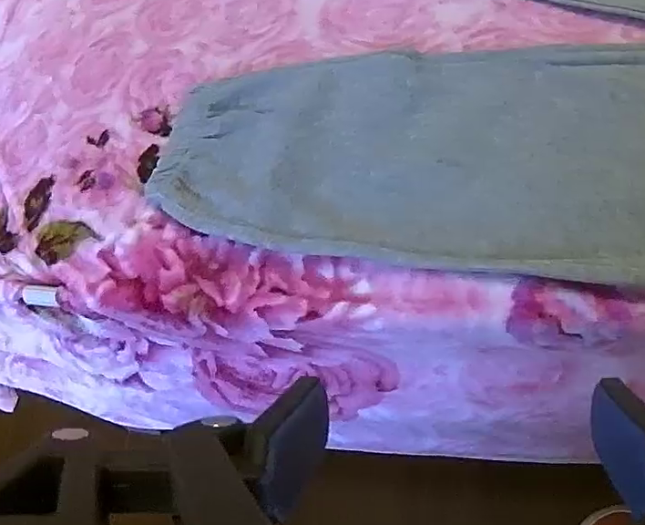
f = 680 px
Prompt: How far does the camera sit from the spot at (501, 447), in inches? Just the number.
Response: 27.9

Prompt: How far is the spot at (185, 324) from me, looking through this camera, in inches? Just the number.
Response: 23.4

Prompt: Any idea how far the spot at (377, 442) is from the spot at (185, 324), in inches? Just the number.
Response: 11.4

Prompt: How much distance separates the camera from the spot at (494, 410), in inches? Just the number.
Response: 24.7

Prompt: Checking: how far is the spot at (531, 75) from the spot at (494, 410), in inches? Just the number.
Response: 12.5

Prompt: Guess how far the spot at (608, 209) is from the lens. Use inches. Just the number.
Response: 18.8

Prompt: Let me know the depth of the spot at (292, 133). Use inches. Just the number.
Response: 24.1

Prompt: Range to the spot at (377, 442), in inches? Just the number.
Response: 30.0

